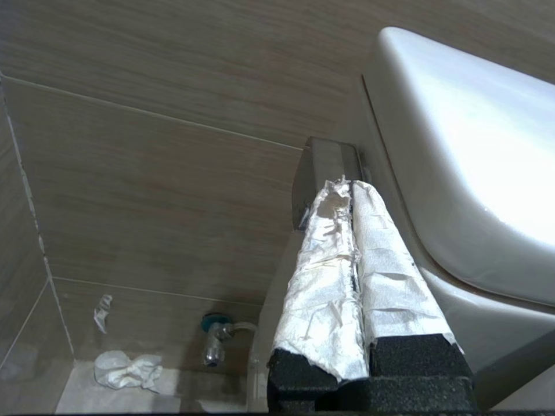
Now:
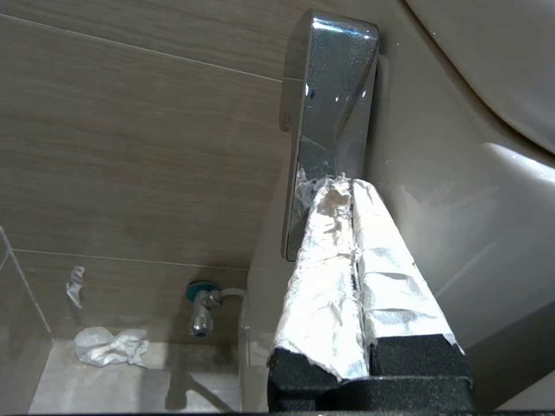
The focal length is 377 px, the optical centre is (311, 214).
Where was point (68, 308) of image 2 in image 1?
[92, 332]
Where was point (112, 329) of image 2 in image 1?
[130, 354]
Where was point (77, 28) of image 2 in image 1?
[131, 105]
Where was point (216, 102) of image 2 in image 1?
[239, 162]
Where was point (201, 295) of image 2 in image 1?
[215, 327]
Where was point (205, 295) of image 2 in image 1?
[218, 327]
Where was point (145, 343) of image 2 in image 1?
[159, 369]
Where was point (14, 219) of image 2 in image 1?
[58, 251]
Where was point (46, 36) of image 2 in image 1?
[107, 111]
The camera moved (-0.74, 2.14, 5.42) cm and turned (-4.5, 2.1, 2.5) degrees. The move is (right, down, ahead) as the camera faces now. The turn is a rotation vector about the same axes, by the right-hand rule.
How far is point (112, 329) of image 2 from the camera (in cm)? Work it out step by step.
Match in image 1: (130, 354)
Lens distortion: small
Without the rotation = (130, 354) rotated by (4.5, -2.1, -2.5) degrees = (123, 331)
Parallax in x = 123 - 112 = 11 px
Pixels from centre = 123 - 311 = -188 px
Depth = (focal length * move right - pixels from centre * move ahead) / parallax = (377 * (-0.74) - (-188) * 5.42) / 11 = (-278.98 - (-1018.96)) / 11 = 739.98 / 11 = 67.3 cm
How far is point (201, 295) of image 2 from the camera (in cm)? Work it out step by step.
Match in image 1: (215, 327)
Lens distortion: small
Without the rotation = (215, 327) rotated by (4.5, -2.1, -2.5) degrees = (207, 301)
Parallax in x = 207 - 201 = 6 px, too small to triangulate
Depth: about 57.5 cm
